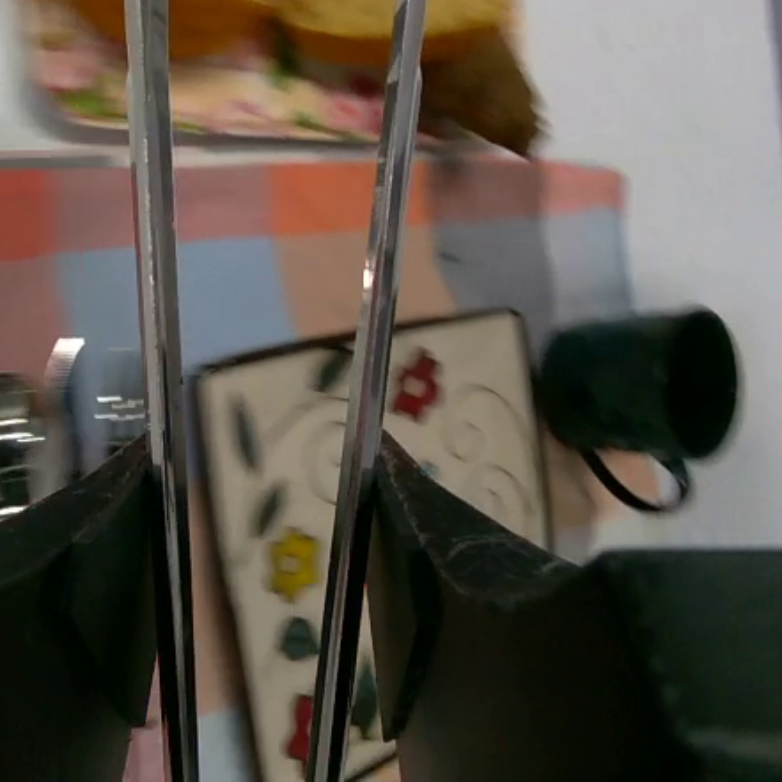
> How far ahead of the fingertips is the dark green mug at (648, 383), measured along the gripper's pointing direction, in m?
0.148 m more.
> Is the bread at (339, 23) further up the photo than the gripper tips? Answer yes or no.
Yes.
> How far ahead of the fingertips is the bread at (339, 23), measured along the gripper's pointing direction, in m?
0.231 m more.
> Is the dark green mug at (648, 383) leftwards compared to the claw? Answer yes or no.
no
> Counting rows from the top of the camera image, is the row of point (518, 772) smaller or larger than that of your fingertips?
The row number is larger for point (518, 772).
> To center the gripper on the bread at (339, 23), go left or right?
Right.
